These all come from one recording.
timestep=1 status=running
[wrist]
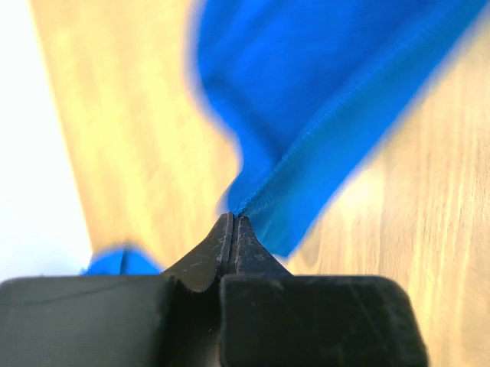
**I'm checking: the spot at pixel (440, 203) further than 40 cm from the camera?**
no

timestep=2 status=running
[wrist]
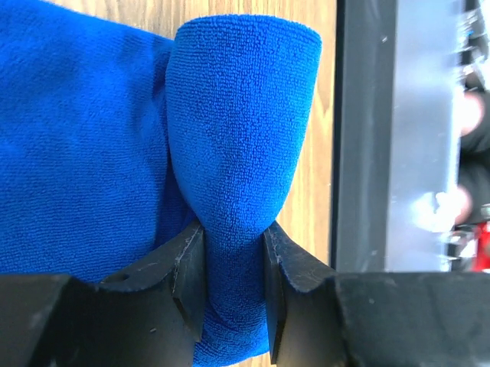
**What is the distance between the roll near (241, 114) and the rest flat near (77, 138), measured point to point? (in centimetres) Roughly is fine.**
7 cm

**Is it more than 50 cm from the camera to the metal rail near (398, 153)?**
no

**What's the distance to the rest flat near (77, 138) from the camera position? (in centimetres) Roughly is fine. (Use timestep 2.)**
12 cm

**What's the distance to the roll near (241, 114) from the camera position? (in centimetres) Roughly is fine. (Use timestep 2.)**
11 cm

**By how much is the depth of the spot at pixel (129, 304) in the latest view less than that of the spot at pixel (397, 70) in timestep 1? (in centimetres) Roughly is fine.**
14 cm

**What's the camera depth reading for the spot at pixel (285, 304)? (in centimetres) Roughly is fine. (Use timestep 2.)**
8 cm

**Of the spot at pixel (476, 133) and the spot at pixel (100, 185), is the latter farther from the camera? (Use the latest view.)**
no

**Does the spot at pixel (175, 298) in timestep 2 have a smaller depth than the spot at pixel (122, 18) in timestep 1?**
yes

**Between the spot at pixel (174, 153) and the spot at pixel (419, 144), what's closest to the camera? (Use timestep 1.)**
the spot at pixel (419, 144)

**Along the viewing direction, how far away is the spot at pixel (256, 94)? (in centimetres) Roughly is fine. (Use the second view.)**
11 cm

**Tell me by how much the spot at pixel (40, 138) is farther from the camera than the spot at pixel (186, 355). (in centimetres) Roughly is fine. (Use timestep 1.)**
32 cm

